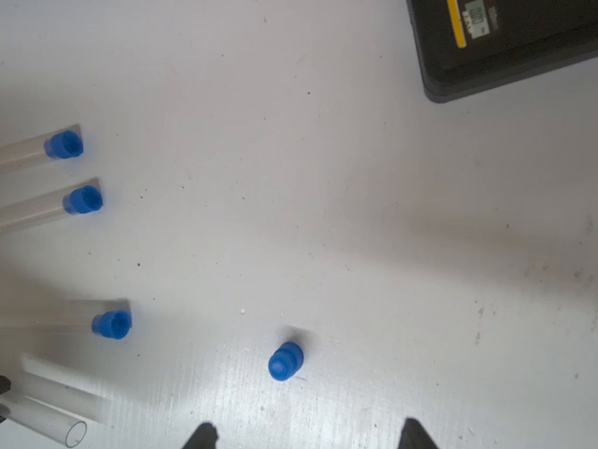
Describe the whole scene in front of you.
I'm looking down at a white, slightly speckled surface with clear tubes along the left side, three of them fitted with blue stoppers and one without. Another blue stopper lies by itself nearer the bottom, between the dark tips at the lower edge. A black case with a yellow-striped label sits in the top right corner.
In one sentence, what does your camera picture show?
It shows clear tubes and blue stoppers on a white surface, with part of a black case in the top right corner.
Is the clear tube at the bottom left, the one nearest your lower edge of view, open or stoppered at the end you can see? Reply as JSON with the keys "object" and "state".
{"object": "bottom-left clear tube", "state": "open"}
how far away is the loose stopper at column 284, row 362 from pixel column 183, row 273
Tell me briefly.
Estimated: 8.4 cm.
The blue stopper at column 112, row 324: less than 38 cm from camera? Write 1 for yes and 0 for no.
1
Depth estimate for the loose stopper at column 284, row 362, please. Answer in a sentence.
Its depth is about 18.4 cm.
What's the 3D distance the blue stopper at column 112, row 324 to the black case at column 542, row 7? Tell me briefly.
~27.1 cm
